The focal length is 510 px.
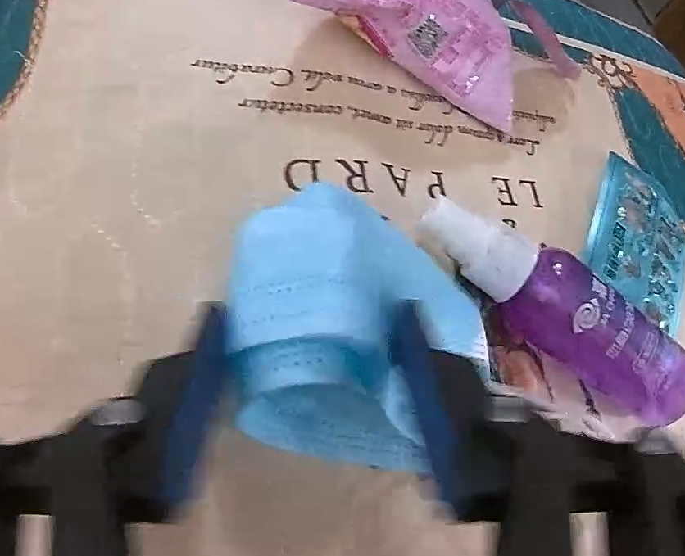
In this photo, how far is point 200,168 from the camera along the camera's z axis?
0.473 ft

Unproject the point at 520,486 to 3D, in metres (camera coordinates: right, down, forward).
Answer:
(0.025, 0.030, 0.064)

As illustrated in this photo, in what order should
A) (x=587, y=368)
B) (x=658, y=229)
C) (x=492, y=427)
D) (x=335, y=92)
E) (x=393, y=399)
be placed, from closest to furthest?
(x=492, y=427), (x=393, y=399), (x=587, y=368), (x=335, y=92), (x=658, y=229)

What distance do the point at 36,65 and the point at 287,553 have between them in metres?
0.165

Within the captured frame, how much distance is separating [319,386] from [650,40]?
0.388 meters

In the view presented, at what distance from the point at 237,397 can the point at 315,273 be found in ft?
0.108

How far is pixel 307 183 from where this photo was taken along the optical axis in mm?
157

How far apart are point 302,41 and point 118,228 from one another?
0.104 meters

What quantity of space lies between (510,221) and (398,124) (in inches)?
2.25

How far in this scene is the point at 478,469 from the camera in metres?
0.072

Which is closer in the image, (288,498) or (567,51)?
(288,498)

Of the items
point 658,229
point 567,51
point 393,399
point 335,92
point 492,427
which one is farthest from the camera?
point 567,51

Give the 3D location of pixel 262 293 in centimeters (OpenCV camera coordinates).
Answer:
(-1.8, 0.4, 11.1)

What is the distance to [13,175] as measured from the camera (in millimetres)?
119

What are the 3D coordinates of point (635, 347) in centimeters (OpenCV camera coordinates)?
(9.8, 2.7, 14.8)

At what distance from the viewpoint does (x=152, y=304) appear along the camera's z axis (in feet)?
0.410

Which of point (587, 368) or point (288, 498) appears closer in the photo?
point (288, 498)

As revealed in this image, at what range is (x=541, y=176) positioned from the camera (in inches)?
8.00

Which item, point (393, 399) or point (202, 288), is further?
point (202, 288)

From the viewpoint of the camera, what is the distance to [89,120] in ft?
0.440

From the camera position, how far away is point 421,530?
12.8cm

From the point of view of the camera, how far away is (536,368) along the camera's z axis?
0.538 ft

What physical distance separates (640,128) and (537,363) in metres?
0.182
